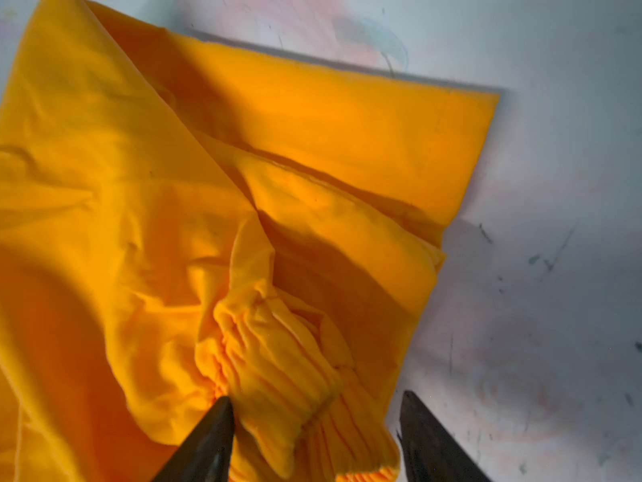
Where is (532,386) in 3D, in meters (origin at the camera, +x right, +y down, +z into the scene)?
(0.093, 0.060, 0.121)

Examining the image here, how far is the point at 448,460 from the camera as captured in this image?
6.4 centimetres

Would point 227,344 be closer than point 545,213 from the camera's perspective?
Yes

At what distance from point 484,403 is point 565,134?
4.79 inches

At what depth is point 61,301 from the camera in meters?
0.125

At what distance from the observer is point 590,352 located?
0.387 ft

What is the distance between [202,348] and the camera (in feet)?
0.347

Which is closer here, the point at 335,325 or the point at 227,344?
the point at 227,344

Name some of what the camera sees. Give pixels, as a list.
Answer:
- ruched waistband (274, 367)

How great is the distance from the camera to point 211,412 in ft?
0.258

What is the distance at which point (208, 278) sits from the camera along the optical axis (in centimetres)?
11.4

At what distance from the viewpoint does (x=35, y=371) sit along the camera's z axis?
0.375 ft

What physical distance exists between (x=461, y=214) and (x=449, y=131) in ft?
0.126

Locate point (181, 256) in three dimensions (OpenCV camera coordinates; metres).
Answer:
(-0.062, 0.007, 0.118)

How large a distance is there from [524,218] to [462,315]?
2.00 inches

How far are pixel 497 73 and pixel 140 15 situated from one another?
0.251 metres

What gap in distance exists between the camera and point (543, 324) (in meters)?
0.123
